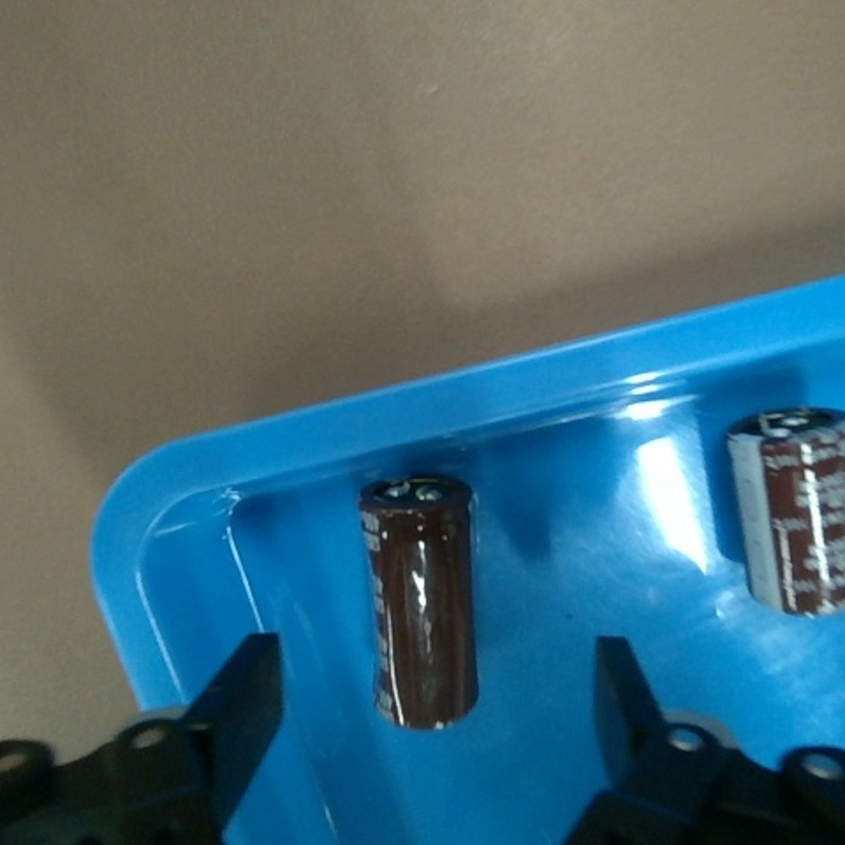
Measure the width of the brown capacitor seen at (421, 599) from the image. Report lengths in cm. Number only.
2.5

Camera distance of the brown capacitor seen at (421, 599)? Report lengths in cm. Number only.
16.7

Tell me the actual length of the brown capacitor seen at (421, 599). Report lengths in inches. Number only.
2.6

